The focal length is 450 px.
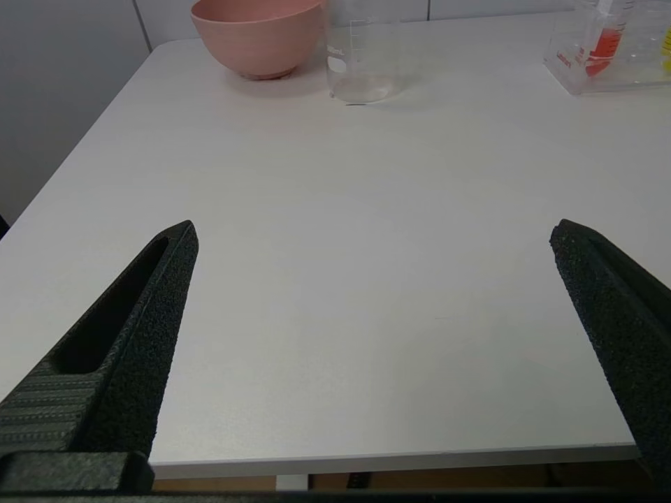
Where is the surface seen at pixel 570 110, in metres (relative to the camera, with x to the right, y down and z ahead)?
(0.218, -0.130, 0.410)

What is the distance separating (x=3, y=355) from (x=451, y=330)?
0.267m

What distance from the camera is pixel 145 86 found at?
0.516 m

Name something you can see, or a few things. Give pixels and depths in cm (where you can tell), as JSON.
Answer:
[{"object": "red tube", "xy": [603, 47], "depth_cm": 42.0}, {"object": "beaker", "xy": [363, 59]}]

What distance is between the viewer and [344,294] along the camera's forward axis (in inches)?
11.11

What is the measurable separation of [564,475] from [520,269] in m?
0.120

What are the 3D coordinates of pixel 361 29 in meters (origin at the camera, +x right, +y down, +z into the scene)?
(0.025, -0.211, 0.426)

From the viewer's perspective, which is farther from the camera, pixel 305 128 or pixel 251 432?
pixel 305 128

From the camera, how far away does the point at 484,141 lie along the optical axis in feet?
1.270

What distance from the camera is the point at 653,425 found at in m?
0.078

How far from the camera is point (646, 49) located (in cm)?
43.2

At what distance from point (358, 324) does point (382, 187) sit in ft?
0.432

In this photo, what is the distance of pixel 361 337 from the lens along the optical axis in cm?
25.9

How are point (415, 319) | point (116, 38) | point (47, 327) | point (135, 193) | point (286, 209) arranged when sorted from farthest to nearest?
1. point (116, 38)
2. point (135, 193)
3. point (286, 209)
4. point (47, 327)
5. point (415, 319)

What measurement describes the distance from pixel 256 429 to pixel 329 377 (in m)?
0.045

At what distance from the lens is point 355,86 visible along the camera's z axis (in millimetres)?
456

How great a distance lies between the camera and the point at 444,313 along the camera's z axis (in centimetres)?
26.5

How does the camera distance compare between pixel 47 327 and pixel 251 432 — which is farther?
pixel 47 327
